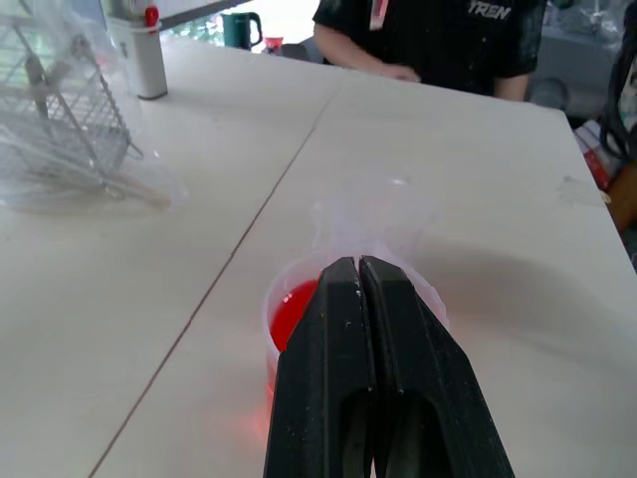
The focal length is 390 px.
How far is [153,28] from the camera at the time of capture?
513 millimetres

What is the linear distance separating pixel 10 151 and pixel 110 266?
0.129m

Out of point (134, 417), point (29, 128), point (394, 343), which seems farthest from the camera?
point (29, 128)

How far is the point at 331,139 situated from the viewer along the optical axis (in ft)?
1.701

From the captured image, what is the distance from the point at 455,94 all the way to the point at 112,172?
23.46 inches

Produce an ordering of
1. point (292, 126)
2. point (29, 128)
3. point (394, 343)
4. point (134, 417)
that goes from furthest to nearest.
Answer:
point (292, 126)
point (29, 128)
point (134, 417)
point (394, 343)

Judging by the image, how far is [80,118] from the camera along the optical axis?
1.056 feet

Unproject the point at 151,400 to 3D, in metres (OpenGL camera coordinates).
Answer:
(-0.107, -0.102, -0.249)

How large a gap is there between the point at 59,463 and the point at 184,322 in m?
0.110

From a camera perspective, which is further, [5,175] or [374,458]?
[5,175]

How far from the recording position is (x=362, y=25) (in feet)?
2.838

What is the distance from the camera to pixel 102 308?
0.296m

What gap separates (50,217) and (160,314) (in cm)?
16.5

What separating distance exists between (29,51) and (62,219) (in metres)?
0.144

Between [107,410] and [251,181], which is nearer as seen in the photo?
[107,410]

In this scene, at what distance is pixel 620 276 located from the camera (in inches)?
14.93

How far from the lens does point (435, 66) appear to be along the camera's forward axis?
87.1cm

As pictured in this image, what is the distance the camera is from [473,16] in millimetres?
812

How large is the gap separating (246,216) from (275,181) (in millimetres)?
67

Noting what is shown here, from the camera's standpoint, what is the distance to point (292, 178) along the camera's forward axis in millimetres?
442

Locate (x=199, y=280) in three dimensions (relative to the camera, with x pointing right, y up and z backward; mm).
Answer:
(-99, -33, -325)

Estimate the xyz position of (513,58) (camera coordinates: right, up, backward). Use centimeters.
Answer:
(42.0, 39.9, -84.5)

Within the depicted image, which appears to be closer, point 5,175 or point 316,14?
point 5,175
